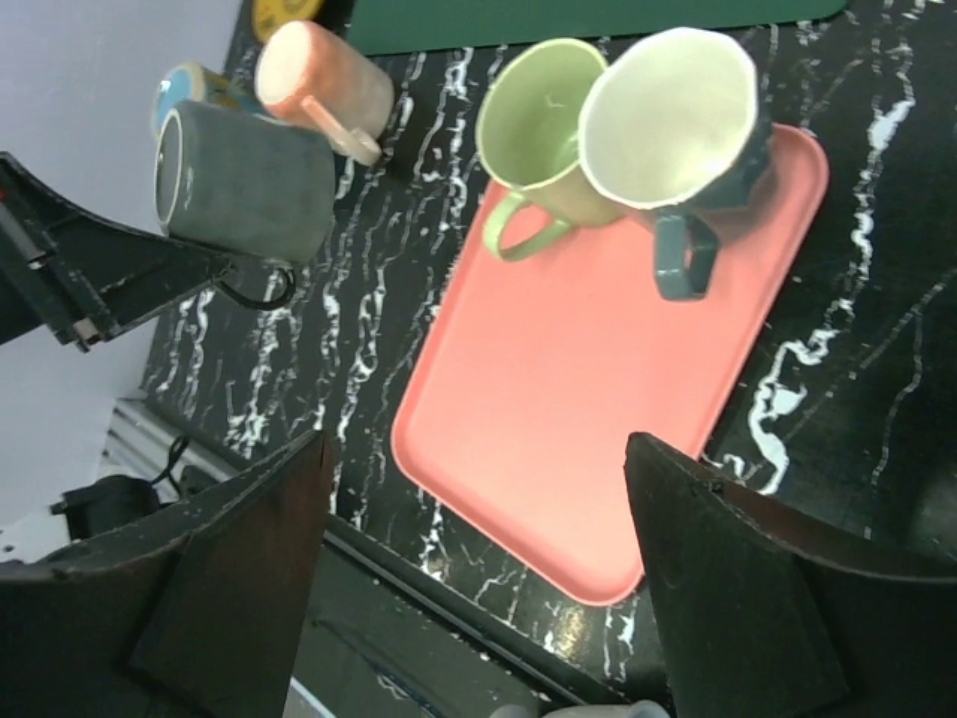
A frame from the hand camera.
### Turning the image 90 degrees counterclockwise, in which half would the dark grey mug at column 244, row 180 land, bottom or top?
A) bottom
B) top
A) bottom

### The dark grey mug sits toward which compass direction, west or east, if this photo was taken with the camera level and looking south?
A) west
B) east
B) east

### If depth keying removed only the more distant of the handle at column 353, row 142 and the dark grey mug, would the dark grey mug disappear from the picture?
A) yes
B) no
B) no

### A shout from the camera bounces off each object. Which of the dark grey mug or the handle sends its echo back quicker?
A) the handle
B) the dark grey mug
B) the dark grey mug

